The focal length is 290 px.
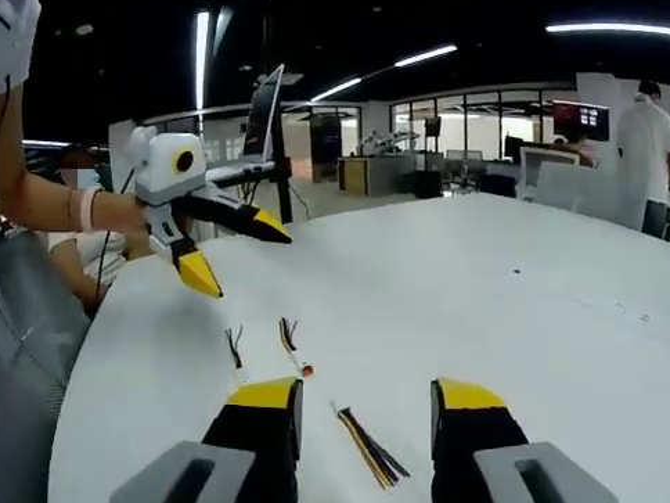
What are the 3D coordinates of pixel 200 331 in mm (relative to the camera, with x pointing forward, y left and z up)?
(294, 152, -88)

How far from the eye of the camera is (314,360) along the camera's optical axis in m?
0.245

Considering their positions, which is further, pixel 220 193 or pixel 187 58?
pixel 187 58

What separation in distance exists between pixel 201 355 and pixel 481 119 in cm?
628.3

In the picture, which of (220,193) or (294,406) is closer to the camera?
(294,406)

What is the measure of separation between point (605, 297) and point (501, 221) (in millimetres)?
398

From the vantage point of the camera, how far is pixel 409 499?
116 mm

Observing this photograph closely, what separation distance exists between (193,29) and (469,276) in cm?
398.3

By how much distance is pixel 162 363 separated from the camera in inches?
9.43

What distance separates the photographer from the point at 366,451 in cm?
15.3

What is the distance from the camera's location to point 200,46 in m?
2.769

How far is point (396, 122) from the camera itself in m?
5.685

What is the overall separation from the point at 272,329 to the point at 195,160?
196 mm

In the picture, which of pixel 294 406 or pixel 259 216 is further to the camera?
pixel 259 216

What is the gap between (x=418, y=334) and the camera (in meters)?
0.268

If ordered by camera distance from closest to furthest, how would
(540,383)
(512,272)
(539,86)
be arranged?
(540,383)
(512,272)
(539,86)

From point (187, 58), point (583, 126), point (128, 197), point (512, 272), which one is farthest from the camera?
point (187, 58)

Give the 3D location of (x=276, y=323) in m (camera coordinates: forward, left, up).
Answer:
(0.308, 0.065, -0.078)

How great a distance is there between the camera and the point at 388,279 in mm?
390

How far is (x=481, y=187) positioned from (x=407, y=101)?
2.577 m

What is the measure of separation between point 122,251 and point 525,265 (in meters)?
1.156

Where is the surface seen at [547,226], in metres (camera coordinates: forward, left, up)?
(0.575, -0.515, 0.063)

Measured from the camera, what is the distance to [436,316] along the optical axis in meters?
0.293
